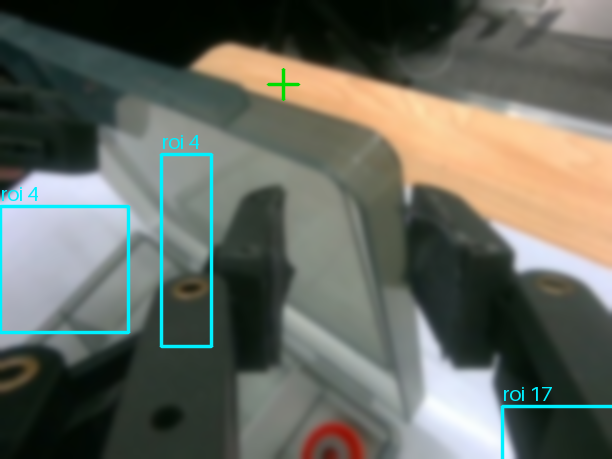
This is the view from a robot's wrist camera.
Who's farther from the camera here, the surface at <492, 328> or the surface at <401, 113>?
The surface at <401, 113>

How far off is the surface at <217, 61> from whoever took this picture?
48.6 centimetres

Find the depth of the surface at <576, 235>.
24.0 centimetres

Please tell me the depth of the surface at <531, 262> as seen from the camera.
21.8 centimetres

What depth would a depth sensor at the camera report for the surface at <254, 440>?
18.3 centimetres

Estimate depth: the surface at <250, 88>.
43.3 centimetres

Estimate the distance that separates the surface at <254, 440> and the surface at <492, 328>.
14.0 centimetres

